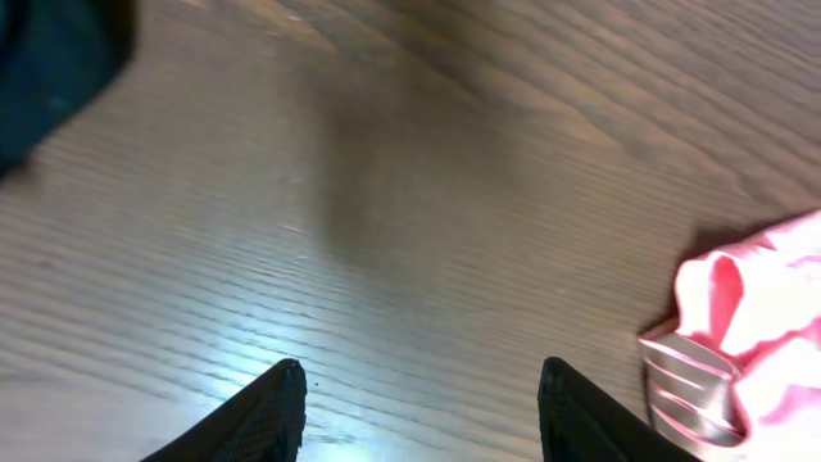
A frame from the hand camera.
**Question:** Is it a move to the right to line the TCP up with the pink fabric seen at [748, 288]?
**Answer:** yes

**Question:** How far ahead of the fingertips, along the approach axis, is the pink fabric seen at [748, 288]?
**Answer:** about 0.123m

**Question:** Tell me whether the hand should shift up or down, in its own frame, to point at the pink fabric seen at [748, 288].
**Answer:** down

